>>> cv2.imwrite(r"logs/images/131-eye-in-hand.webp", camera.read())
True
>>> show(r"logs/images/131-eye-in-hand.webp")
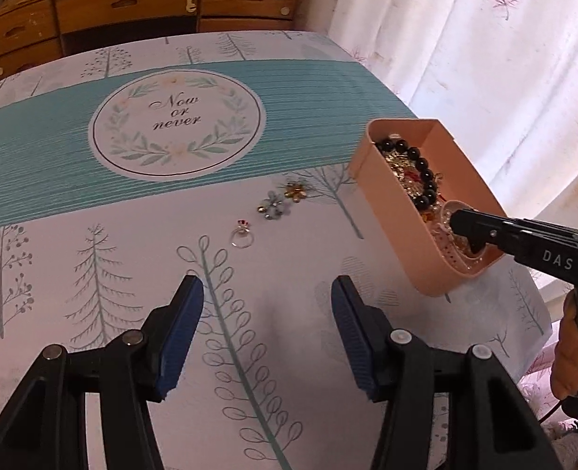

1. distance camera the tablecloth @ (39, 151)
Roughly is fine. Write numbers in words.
Twenty-two centimetres.
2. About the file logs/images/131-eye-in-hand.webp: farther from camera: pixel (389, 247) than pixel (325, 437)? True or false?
True.
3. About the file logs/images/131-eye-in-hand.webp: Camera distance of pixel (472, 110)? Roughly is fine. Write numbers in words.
Thirty-nine centimetres.
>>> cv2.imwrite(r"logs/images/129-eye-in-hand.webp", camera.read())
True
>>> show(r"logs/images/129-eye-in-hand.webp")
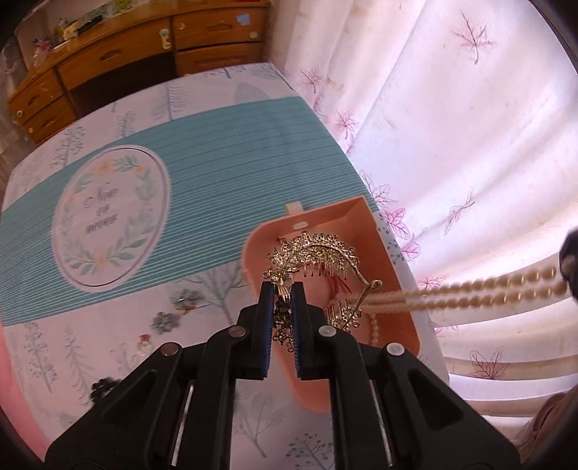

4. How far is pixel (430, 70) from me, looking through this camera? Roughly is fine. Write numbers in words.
Nineteen centimetres.
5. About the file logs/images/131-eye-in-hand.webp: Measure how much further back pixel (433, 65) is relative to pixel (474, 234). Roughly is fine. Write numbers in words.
Twenty-two centimetres.
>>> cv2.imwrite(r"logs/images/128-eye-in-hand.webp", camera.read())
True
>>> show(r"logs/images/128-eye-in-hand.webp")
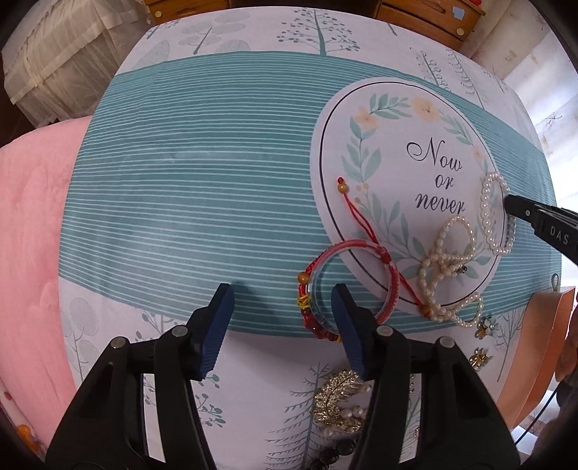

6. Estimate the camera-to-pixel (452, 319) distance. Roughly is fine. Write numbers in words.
Twelve centimetres.
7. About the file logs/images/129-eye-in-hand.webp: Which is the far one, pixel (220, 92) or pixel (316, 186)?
Pixel (220, 92).
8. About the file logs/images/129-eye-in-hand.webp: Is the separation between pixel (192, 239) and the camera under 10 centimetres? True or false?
False.
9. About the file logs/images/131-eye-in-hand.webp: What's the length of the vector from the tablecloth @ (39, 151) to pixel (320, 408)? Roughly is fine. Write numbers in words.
Thirty-six centimetres.
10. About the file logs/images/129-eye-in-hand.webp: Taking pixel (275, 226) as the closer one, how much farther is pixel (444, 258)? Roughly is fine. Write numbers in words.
Eight centimetres.
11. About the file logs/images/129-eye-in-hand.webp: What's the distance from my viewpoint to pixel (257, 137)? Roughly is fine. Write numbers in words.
Twenty-eight centimetres.
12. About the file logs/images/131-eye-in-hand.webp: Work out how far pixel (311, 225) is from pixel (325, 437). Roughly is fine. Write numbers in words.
Seventeen centimetres.
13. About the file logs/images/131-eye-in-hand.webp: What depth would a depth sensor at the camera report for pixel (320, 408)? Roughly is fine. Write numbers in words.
Seventeen centimetres.
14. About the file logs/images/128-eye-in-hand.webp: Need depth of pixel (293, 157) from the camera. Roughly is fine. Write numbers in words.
Fourteen centimetres.
